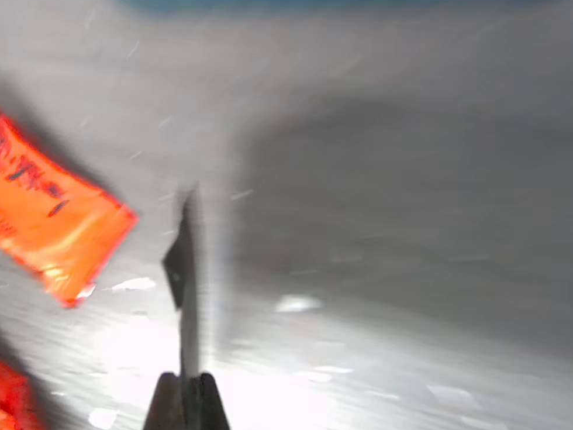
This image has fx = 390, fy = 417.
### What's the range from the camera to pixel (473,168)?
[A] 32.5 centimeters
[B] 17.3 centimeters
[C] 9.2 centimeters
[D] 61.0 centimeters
B

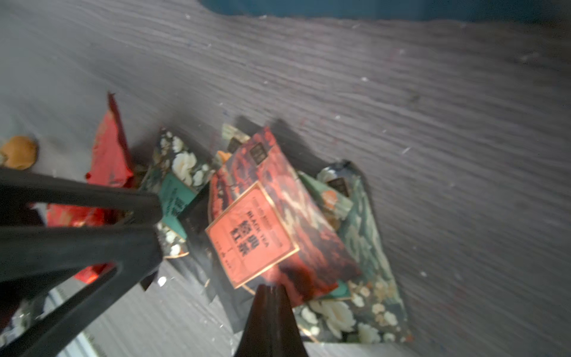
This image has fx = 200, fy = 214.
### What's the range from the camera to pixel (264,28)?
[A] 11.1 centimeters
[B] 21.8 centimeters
A

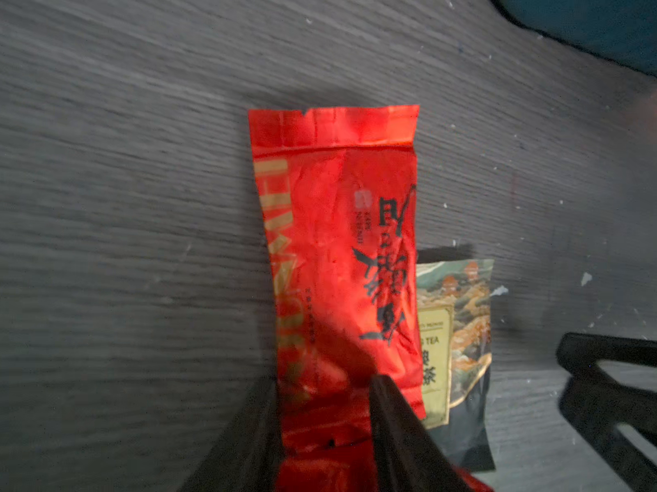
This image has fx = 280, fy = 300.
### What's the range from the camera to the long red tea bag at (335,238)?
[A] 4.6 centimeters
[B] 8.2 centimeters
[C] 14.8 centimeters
B

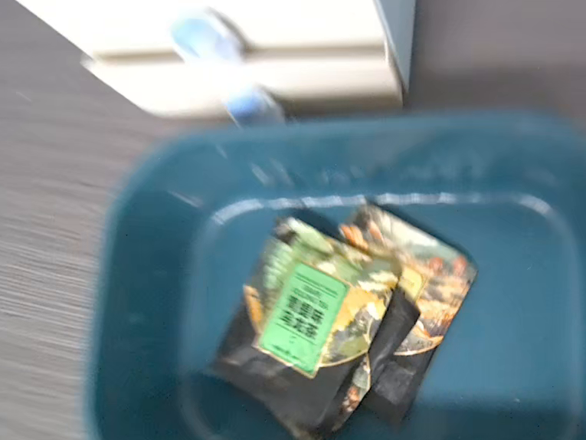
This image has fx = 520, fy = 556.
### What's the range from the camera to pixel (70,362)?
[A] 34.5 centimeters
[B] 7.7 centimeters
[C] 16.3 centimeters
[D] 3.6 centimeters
A

